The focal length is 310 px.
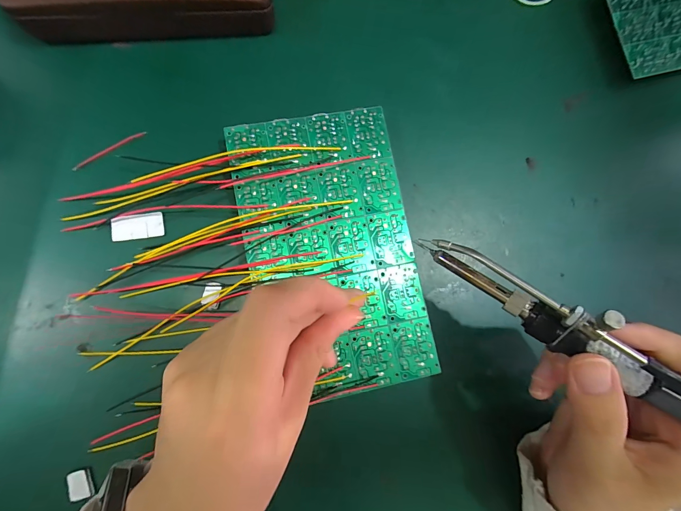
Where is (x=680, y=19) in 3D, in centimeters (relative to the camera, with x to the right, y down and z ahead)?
(25.5, -17.7, 23.3)

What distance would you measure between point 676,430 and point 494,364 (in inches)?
3.38

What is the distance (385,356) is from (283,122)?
6.25 inches

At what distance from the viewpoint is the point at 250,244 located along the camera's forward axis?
0.618 feet

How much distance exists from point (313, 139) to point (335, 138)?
14 mm

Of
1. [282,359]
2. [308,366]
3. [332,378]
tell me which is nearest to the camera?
[282,359]

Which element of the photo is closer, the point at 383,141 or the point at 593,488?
the point at 593,488

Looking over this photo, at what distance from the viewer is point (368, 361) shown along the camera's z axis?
0.618 feet

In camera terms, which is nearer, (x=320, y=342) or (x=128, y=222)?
(x=320, y=342)

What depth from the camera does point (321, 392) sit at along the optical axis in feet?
0.605

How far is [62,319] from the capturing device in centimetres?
18.6

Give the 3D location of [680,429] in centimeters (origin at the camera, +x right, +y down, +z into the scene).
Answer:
(14.5, 7.4, 13.3)

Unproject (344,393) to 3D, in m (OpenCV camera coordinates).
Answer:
(0.002, 0.082, 0.185)

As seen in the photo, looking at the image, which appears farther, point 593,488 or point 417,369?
point 417,369

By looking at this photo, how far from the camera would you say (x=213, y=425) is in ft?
0.313

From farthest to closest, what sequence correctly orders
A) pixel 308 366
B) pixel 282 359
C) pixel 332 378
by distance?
pixel 332 378, pixel 308 366, pixel 282 359

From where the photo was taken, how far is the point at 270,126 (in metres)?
0.196

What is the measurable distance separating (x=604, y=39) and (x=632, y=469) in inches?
10.89

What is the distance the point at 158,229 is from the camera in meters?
0.195

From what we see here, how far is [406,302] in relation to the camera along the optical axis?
0.194m

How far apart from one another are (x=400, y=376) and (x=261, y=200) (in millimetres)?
137

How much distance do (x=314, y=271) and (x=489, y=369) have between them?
0.444ft

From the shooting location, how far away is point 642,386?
0.129m
